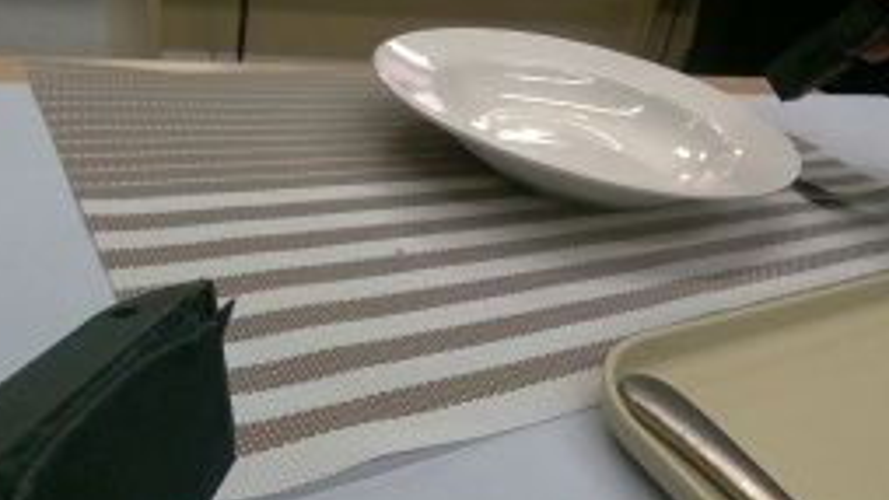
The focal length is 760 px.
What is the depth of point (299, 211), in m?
0.291
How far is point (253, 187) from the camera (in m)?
0.299
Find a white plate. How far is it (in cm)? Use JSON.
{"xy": [596, 127], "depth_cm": 42.5}
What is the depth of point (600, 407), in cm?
22.8
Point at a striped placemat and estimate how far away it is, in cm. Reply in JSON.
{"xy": [439, 291], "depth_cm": 26.4}
